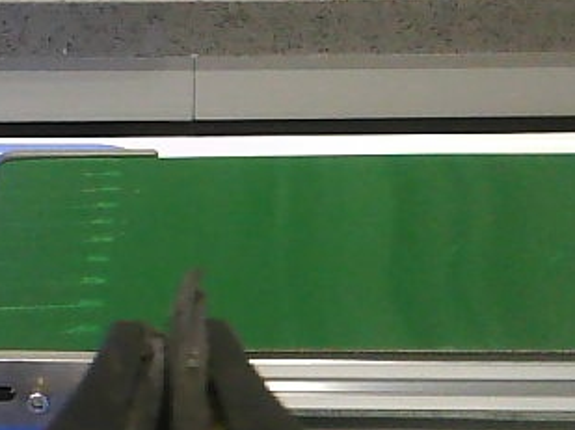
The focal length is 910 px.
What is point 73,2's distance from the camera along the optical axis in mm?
561

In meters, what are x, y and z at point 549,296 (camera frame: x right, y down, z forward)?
(0.092, 0.029, 0.343)

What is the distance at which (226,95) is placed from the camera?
0.615m

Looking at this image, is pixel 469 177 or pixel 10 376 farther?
pixel 469 177

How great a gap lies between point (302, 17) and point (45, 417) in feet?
1.166

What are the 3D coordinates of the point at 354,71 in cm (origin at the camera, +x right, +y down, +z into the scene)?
(4.4, -9.5, 61.4)

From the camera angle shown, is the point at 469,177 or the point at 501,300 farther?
the point at 469,177

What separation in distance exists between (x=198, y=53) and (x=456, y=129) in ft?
0.613

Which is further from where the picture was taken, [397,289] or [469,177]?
[469,177]

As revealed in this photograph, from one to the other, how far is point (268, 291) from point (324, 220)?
5.9cm

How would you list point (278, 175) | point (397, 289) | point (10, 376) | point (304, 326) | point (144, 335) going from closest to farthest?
point (144, 335) → point (10, 376) → point (304, 326) → point (397, 289) → point (278, 175)

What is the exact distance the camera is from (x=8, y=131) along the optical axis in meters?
0.611

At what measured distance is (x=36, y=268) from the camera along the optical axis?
0.341 m

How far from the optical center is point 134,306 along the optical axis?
0.324 meters

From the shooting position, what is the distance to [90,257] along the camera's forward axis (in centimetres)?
35.1

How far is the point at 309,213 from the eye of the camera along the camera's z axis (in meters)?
0.391

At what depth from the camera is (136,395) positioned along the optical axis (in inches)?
3.78

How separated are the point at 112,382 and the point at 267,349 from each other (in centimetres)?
21.1

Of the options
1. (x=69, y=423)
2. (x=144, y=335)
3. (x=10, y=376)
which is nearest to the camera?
(x=69, y=423)

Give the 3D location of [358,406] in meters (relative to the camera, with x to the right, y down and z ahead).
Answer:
(0.022, 0.062, 0.308)

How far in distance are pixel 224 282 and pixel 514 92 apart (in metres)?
0.358

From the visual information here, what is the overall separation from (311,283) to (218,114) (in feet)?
0.983

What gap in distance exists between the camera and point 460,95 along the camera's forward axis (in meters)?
0.633
